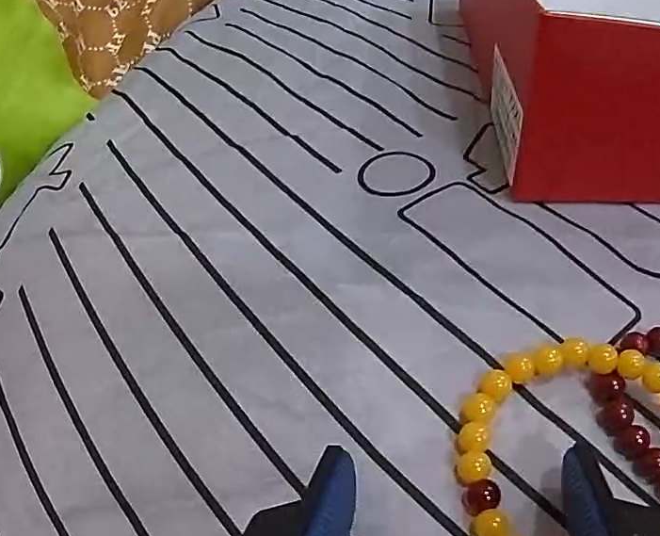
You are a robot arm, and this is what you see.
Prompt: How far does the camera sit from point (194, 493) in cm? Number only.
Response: 12.6

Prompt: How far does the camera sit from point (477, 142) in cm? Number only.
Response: 20.6

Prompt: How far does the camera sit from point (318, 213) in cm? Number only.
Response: 18.6

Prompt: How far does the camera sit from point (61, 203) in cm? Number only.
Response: 20.6

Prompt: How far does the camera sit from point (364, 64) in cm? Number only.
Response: 25.5

